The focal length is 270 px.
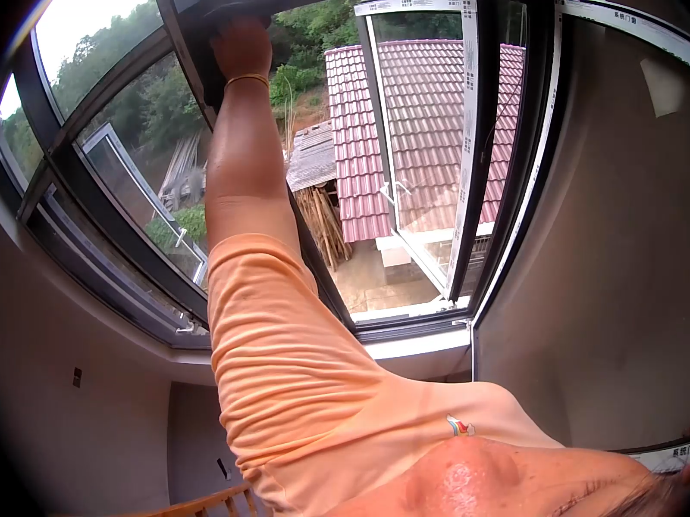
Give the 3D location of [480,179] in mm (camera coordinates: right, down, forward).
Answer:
(383, -228, 657)

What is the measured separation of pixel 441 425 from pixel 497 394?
11.7 cm

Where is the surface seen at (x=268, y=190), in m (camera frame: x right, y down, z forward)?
(-0.074, -0.066, 0.243)

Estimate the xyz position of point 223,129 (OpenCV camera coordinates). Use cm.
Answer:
(-13.9, -14.5, 25.1)

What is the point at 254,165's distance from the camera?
23.5 centimetres

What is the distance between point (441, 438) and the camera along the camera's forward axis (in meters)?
0.169

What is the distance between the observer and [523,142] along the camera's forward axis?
475 millimetres

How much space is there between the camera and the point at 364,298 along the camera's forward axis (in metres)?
7.355

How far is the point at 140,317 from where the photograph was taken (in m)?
1.050

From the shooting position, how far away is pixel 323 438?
0.140m

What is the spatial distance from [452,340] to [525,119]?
1028 mm

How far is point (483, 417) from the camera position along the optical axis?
20.0 centimetres

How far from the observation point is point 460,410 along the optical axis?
0.653 feet

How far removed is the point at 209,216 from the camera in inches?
8.69

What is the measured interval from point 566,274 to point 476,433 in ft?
2.154
